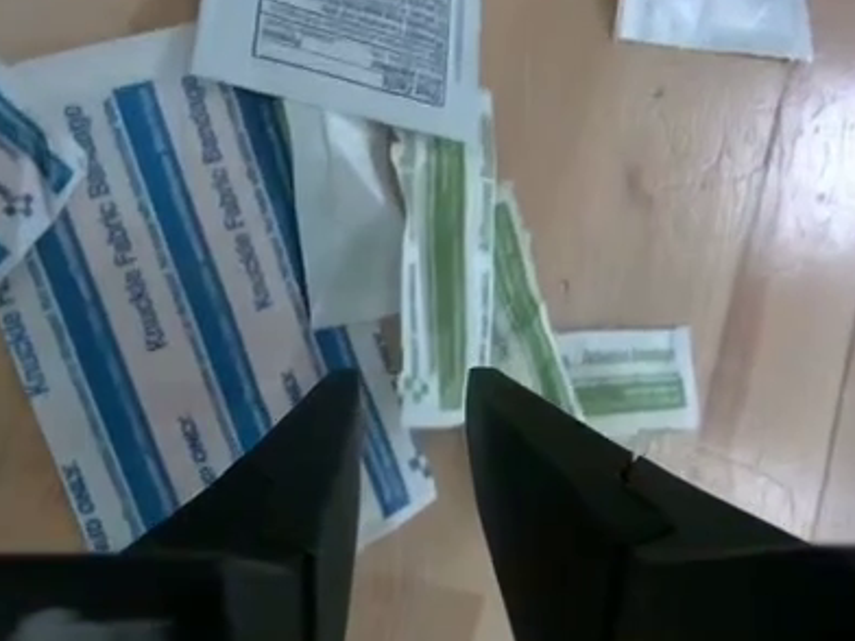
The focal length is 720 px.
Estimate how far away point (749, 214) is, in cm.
16.2
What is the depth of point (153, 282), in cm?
10.8
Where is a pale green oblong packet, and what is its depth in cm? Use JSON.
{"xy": [443, 168], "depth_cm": 12.8}
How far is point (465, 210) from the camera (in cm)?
13.0
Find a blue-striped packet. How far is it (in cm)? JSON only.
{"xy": [169, 347], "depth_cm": 10.9}
